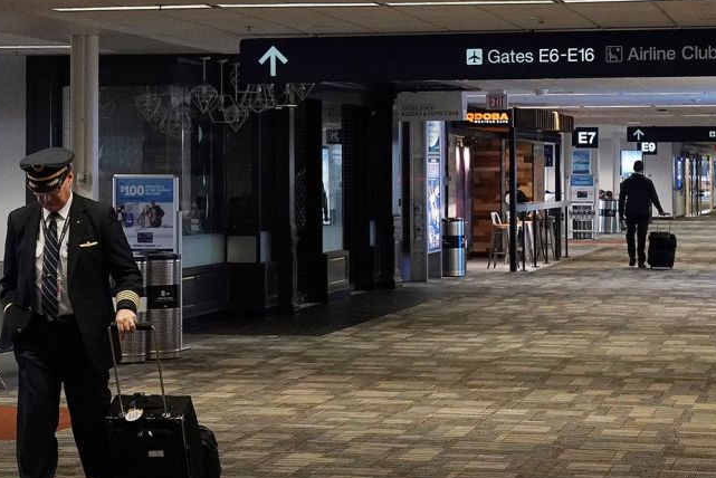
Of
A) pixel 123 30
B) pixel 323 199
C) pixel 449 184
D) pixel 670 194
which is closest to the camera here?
pixel 123 30

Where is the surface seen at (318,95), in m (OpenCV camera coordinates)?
(-0.44, -1.63, 18.46)

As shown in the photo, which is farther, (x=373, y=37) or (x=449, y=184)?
(x=449, y=184)

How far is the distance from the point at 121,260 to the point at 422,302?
12.4 meters

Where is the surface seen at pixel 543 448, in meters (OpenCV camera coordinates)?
(0.97, 1.10, 8.66)

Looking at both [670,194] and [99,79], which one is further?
[670,194]

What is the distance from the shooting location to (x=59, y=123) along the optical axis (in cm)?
1632

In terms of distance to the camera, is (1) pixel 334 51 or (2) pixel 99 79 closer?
(1) pixel 334 51

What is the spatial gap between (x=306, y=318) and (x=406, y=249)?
5588 mm

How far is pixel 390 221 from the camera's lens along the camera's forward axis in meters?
21.2

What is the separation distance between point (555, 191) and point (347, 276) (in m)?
14.2

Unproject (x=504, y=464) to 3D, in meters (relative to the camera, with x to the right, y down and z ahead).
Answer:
(0.73, 1.12, 8.19)

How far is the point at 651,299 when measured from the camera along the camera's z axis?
19467 mm

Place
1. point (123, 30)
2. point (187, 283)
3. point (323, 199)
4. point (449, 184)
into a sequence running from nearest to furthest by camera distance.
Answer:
point (123, 30) → point (187, 283) → point (323, 199) → point (449, 184)

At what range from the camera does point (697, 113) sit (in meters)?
33.8

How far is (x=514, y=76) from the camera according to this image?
524 inches

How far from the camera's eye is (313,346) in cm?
1416

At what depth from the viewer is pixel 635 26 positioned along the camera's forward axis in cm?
1334

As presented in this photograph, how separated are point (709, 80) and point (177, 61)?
7.78 metres

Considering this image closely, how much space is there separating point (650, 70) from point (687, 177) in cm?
4951

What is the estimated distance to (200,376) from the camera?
11917 millimetres

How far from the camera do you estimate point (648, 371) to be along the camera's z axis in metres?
12.2

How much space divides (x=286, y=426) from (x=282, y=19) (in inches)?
169
